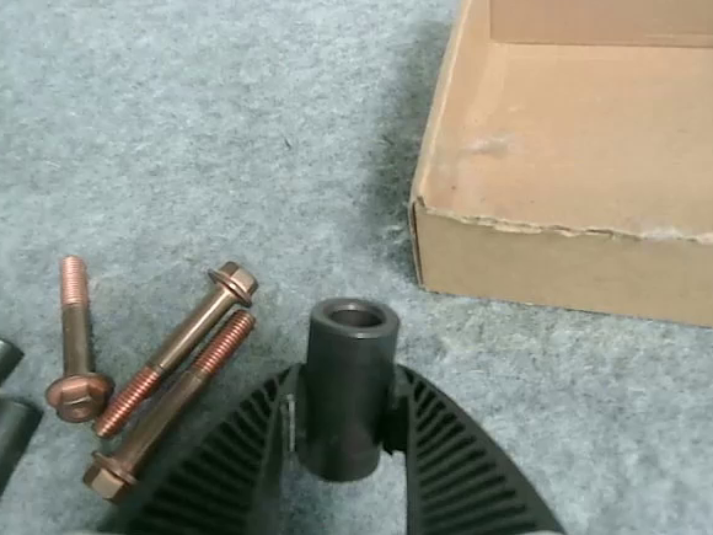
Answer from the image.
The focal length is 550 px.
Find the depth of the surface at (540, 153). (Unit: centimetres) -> Approximately 23.3 centimetres.
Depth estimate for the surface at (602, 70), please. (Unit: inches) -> Roughly 10.1 inches from the viewpoint.
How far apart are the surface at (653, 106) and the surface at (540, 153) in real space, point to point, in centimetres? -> About 5.6 centimetres.
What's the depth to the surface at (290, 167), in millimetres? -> Roughly 252 millimetres.
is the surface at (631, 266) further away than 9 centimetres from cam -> Yes.
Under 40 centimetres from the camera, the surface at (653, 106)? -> Yes.
